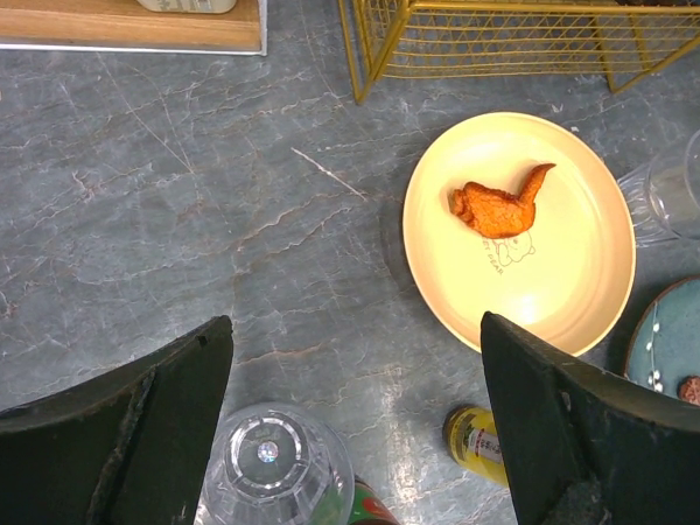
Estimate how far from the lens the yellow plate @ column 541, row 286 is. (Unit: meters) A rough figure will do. About 0.37 meters from the camera.
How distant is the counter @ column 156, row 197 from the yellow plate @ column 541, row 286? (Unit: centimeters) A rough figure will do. Close to 30 centimeters.
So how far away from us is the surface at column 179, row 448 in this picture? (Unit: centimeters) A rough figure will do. Close to 11 centimeters.
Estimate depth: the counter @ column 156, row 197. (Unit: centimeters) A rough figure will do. 32 centimeters or so.
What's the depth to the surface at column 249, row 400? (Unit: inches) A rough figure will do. Looks like 12 inches.
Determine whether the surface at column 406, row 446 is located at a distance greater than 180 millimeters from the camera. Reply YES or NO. YES
